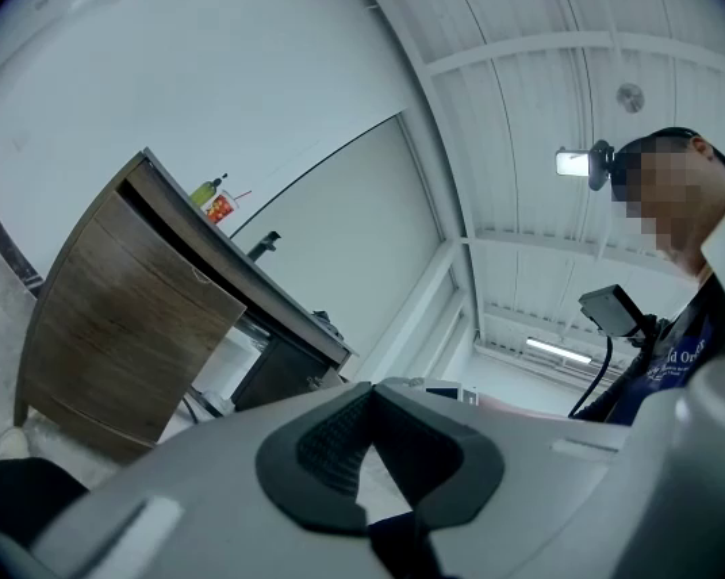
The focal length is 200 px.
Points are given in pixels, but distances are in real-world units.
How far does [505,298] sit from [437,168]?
2.89 meters

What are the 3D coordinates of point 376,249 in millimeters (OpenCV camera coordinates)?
(137, -389, 1953)

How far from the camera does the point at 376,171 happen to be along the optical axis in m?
1.73

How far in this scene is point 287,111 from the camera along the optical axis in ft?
3.02

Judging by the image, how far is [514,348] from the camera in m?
4.34

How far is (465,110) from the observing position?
5.113ft

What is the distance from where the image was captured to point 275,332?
554 mm

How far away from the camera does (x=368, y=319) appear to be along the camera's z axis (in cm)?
207.7

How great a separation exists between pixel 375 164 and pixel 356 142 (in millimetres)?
277

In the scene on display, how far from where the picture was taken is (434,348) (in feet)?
10.18

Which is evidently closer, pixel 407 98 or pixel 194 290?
pixel 194 290

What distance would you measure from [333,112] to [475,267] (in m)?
2.94

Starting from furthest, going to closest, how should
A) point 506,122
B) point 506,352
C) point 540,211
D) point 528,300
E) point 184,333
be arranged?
1. point 506,352
2. point 528,300
3. point 540,211
4. point 506,122
5. point 184,333

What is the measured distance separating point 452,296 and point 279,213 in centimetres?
325.2

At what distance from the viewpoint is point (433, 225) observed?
8.600 feet

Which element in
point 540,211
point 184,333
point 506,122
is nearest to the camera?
point 184,333

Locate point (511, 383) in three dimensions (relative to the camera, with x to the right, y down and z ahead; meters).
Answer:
(3.772, 2.421, 4.199)

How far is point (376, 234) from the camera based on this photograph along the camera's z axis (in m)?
1.91

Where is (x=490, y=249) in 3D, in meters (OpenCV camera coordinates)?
(2.018, -0.631, 2.861)

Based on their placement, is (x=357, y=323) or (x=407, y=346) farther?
(x=407, y=346)

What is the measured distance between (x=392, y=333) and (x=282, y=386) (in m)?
1.56

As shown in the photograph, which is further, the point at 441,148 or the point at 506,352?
the point at 506,352

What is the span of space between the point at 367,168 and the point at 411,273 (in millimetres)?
1335
